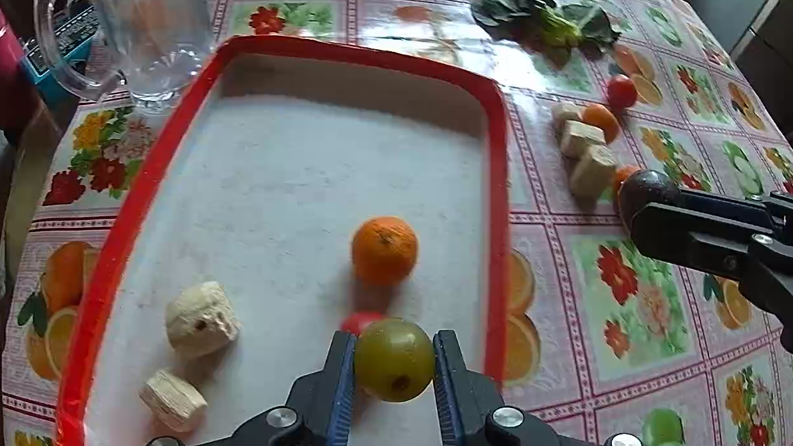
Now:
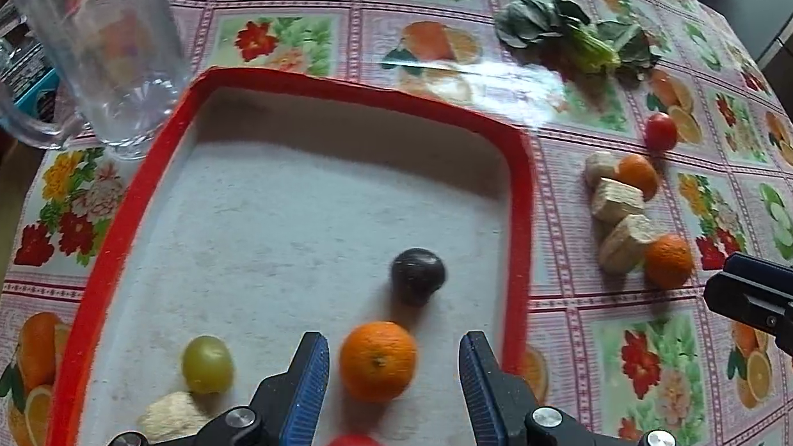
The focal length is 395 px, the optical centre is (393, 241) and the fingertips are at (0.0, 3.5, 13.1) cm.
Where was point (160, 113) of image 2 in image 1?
[187, 74]
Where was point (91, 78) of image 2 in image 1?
[130, 40]
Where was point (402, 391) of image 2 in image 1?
[407, 274]
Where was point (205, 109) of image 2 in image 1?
[227, 70]
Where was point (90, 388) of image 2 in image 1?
[119, 296]
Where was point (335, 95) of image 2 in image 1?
[339, 57]
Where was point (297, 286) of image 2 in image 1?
[311, 200]
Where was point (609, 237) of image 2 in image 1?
[576, 168]
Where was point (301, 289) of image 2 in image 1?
[314, 202]
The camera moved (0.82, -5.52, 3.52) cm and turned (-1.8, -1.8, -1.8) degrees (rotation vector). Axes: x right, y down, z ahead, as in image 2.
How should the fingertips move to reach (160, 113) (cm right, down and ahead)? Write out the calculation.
Same point in image 1: (187, 74)
Lens distortion: too large to triangulate
Depth by eye ~ 20.1 cm
Right of the camera ~ -14.2 cm
Down from the camera ~ -7.8 cm
Offset = (right, down, depth) - fingertips = (-14.2, -7.8, 20.1) - (0.0, 3.5, 13.1) = (-14.2, -11.3, 7.0) cm
Between the fingers? no
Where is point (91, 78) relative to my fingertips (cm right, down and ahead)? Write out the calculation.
Same point in image 1: (130, 40)
Lens distortion: too large to triangulate
Depth by eye ~ 15.0 cm
Right of the camera ~ -16.1 cm
Down from the camera ~ -8.7 cm
Offset = (right, down, depth) - fingertips = (-16.1, -8.7, 15.0) - (0.0, 3.5, 13.1) = (-16.1, -12.2, 1.9) cm
Between the fingers? no
